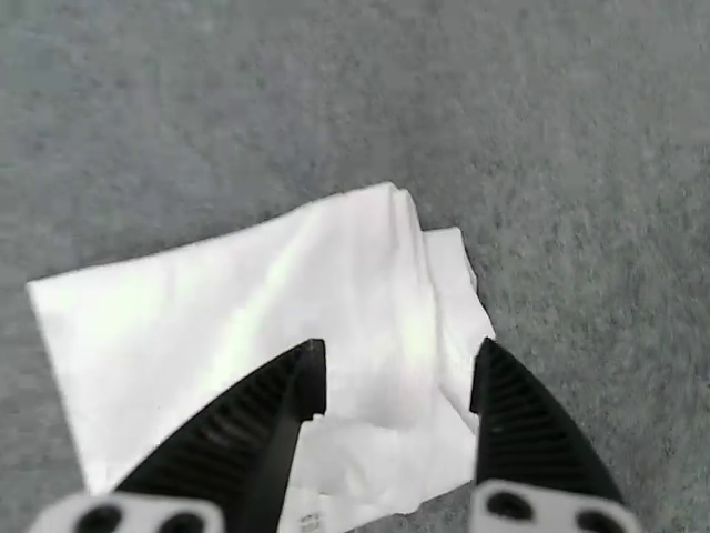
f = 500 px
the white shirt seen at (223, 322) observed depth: 21.8cm.
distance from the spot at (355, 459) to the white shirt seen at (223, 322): 8.6cm.
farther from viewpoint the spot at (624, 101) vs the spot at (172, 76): The spot at (624, 101).
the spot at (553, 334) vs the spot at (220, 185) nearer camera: The spot at (220, 185).
